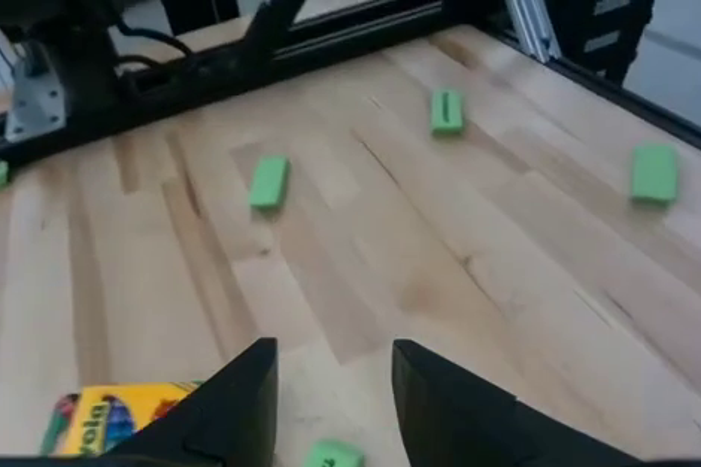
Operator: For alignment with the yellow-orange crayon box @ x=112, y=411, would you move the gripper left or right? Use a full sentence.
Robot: The side of the gripper that the yellow-orange crayon box @ x=112, y=411 is on is the left.
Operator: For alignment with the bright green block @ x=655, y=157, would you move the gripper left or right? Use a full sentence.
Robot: The side of the gripper that the bright green block @ x=655, y=157 is on is the right.
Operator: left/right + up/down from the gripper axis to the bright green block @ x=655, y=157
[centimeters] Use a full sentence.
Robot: To center the bright green block @ x=655, y=157 on the tool axis, the gripper moves 21.4 centimeters right and 2.2 centimeters up.
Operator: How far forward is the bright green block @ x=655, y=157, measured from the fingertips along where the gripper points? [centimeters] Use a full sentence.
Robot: Along the tool axis, the bright green block @ x=655, y=157 sits beyond the tool tip by 20.6 centimeters.
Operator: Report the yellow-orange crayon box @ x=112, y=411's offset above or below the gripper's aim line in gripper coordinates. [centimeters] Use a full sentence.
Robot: The up/down offset of the yellow-orange crayon box @ x=112, y=411 from the tool axis, in gripper coordinates, is 8.6 centimeters down.
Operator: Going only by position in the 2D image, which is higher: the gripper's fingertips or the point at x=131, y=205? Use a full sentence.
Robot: In the 2D image, the point at x=131, y=205 appears higher than the gripper's fingertips.
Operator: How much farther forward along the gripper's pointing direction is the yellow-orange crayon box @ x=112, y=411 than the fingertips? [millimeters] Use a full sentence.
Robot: Ignoring sideways offset, the yellow-orange crayon box @ x=112, y=411 is ahead of the fingertips along the approach axis by 98 millimeters.
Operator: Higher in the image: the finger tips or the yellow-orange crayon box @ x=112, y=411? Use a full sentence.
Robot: The finger tips are higher in the image.
